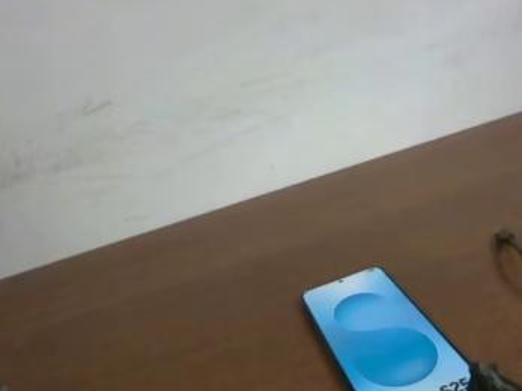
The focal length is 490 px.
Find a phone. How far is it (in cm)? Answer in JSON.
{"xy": [399, 360], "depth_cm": 33.0}
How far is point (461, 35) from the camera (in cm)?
61.4
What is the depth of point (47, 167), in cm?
59.0
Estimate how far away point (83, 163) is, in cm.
59.5
